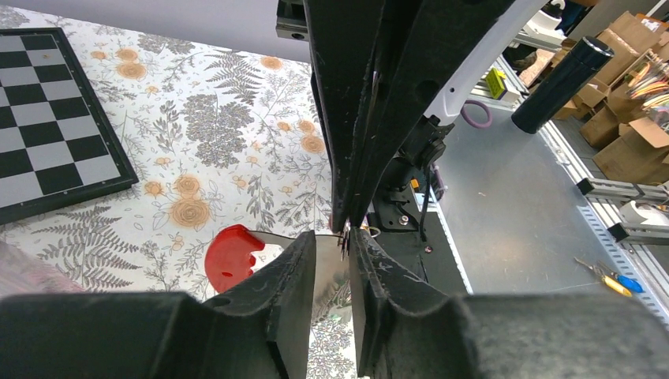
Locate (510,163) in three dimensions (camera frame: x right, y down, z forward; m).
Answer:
(0.356, -0.061, 0.688)

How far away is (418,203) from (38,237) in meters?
0.478

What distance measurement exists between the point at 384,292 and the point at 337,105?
6.3cm

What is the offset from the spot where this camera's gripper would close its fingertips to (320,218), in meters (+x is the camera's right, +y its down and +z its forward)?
(-0.019, 0.016, 0.316)

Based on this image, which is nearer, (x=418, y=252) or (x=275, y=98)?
(x=418, y=252)

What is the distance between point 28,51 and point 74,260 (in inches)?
12.75

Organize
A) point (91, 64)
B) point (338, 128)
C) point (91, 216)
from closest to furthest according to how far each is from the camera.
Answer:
point (338, 128)
point (91, 216)
point (91, 64)

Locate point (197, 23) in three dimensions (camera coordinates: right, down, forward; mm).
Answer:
(-253, -310, 614)

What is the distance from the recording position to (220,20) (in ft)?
2.024

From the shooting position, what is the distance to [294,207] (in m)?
0.462

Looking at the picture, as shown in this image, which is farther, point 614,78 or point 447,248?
point 614,78

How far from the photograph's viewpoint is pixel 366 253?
0.108m

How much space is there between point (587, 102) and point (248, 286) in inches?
144.12

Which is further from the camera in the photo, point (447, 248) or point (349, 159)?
point (447, 248)

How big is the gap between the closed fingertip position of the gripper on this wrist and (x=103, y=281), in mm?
305

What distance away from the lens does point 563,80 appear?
68.9 centimetres

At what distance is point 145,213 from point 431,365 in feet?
1.392

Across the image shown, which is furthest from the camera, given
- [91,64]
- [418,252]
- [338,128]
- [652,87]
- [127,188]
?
[652,87]

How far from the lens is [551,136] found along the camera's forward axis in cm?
81.7

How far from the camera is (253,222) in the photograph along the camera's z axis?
428 millimetres

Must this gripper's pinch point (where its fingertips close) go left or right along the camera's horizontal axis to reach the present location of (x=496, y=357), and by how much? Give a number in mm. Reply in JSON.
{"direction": "right", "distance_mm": 16}

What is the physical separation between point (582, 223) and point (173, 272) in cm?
70.3

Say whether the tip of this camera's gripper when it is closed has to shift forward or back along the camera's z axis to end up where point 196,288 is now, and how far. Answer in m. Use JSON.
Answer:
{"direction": "forward", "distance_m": 0.209}

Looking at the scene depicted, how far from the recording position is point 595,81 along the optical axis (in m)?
2.948

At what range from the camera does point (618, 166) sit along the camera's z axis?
8.035 ft

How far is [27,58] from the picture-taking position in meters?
0.449

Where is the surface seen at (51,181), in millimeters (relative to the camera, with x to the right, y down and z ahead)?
(-305, -13, 359)
